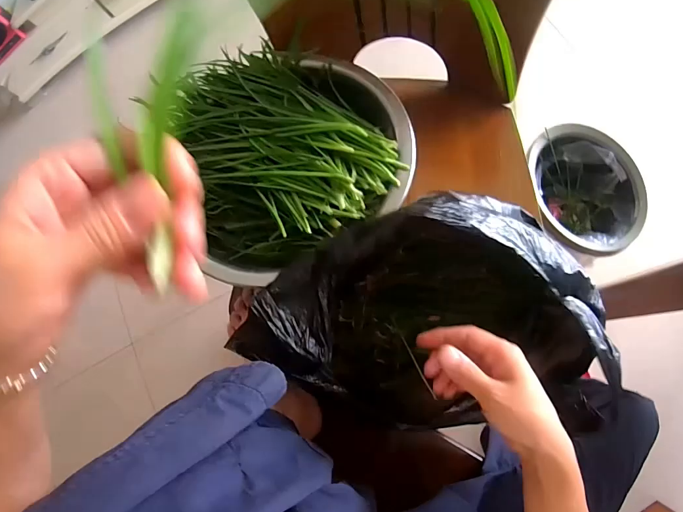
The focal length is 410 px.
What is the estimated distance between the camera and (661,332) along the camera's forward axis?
2.863ft

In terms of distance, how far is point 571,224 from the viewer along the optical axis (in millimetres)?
818

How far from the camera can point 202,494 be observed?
19.5 cm

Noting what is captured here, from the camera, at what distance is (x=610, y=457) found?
0.368 meters

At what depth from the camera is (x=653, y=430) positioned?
38.3cm

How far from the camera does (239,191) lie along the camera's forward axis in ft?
1.570

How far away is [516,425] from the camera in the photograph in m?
0.255

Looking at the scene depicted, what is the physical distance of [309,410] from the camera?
46.3cm

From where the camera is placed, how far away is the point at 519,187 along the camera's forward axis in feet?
1.724

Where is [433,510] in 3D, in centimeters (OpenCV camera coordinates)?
(9.9, 26.4, 35.7)
